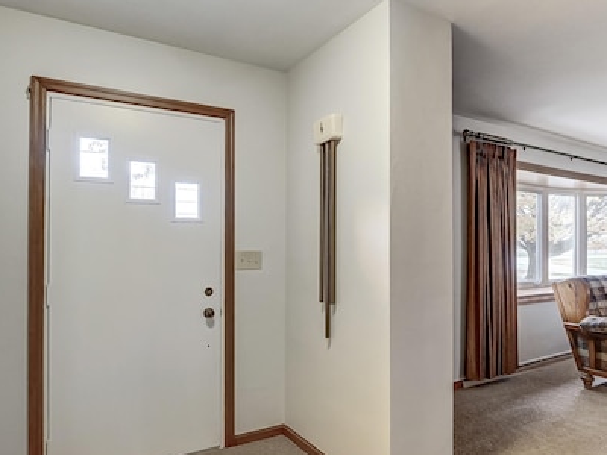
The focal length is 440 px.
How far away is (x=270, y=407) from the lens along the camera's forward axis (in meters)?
2.81

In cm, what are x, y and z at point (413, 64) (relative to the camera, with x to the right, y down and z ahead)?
(53, -78, 207)

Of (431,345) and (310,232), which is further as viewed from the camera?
(310,232)

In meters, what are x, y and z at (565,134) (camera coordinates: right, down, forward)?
(2.65, -0.94, 4.26)

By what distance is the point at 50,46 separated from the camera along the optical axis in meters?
2.31

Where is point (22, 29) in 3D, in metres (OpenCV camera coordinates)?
(-1.36, -0.96, 2.25)

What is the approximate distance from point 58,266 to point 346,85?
5.68ft

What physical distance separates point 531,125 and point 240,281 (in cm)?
311

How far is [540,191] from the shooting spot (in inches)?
186

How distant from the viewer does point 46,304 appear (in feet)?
7.39

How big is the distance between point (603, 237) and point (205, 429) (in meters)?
5.21

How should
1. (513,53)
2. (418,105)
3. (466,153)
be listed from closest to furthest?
1. (418,105)
2. (513,53)
3. (466,153)

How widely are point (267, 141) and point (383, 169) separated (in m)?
1.07

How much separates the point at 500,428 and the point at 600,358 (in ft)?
4.53

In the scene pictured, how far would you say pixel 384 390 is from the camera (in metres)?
1.99

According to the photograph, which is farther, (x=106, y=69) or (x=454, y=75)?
(x=454, y=75)

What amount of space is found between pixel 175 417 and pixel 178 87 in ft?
6.24

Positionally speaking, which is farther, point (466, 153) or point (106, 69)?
point (466, 153)

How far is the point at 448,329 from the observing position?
2176 mm

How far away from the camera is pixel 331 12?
85.2 inches

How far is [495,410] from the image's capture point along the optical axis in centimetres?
315

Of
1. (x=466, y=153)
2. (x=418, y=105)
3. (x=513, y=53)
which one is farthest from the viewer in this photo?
(x=466, y=153)

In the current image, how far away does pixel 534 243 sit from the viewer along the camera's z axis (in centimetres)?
472
